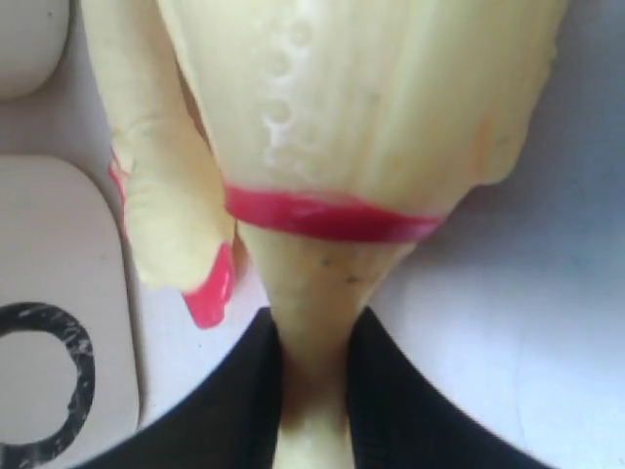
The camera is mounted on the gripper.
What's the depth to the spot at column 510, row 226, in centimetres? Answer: The distance between the lens and the spot at column 510, row 226 is 12.2 centimetres.
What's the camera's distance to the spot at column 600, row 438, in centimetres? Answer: The estimated depth of the spot at column 600, row 438 from the camera is 11.8 centimetres.
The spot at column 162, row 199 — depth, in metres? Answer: The depth of the spot at column 162, row 199 is 0.150 metres.
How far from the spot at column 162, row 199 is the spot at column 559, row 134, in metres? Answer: A straight line from the spot at column 559, row 134 to the spot at column 162, row 199 would be 0.111 metres long.
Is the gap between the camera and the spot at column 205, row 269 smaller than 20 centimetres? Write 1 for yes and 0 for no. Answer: 1
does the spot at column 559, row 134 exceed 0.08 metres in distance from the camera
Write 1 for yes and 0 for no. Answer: 1
